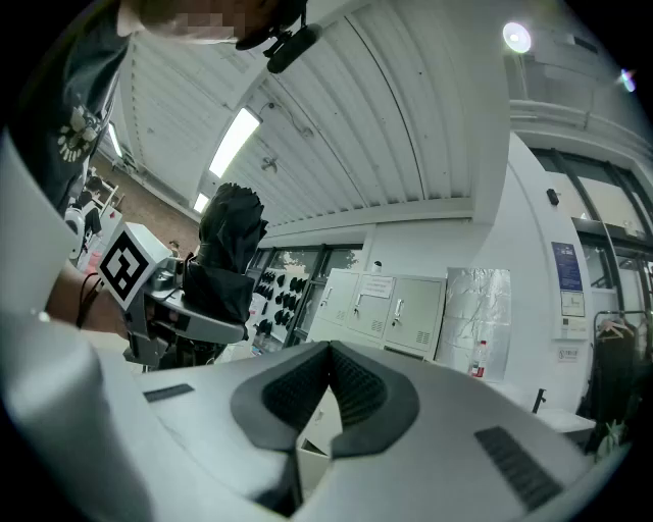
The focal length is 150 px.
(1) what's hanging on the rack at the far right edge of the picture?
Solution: Dark clothes are hanging there.
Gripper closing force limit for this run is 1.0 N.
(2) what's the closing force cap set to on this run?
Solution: 1.0 N
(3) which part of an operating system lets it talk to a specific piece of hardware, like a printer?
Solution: A device driver
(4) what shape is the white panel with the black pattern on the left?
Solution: Square, seen tilted
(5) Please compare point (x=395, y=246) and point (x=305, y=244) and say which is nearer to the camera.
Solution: point (x=395, y=246)
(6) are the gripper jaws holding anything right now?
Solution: No, they're empty.
